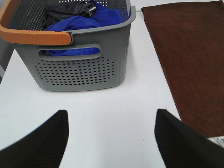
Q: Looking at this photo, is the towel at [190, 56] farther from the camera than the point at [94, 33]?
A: Yep
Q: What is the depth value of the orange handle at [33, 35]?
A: Roughly 28.9 centimeters
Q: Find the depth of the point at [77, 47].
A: Roughly 31.5 centimeters
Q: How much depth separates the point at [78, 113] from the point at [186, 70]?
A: Roughly 8.1 centimeters
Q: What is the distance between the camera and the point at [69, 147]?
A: Roughly 35.5 centimeters
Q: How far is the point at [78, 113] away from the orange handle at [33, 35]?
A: Roughly 20.1 centimeters
